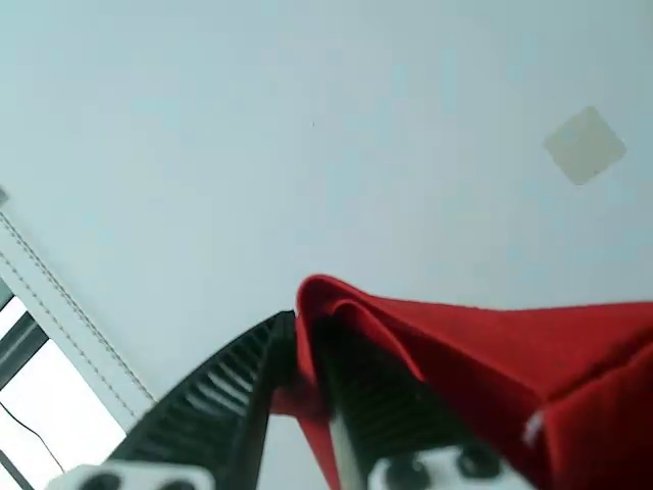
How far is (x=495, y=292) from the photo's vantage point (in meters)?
0.532

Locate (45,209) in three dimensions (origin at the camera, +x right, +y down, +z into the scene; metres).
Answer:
(-0.434, -0.057, 0.719)

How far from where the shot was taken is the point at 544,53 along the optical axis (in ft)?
1.629

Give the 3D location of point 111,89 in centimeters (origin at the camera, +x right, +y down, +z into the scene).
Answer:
(-30.7, -22.6, 66.6)

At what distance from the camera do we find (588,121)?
484mm

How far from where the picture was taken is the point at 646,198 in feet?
1.575

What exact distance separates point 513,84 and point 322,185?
0.805 ft

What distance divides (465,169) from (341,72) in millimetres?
193

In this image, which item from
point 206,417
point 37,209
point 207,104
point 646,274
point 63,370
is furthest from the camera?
point 63,370

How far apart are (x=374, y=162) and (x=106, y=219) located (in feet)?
1.343

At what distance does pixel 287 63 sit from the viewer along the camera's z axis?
23.16 inches

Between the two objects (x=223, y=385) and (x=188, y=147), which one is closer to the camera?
(x=223, y=385)

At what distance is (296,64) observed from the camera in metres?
0.585

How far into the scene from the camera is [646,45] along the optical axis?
0.464 meters

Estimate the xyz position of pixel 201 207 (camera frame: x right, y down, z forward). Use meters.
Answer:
(-0.171, -0.053, 0.639)

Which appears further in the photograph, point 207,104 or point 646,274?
point 207,104

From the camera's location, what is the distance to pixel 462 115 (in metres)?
0.529

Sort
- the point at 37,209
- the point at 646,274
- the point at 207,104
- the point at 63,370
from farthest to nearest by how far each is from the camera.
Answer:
1. the point at 63,370
2. the point at 37,209
3. the point at 207,104
4. the point at 646,274

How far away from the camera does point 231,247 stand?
630mm

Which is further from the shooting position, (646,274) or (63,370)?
(63,370)

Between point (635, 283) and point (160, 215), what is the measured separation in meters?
0.594

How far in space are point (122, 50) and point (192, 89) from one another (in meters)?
0.126

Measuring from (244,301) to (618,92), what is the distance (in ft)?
1.639
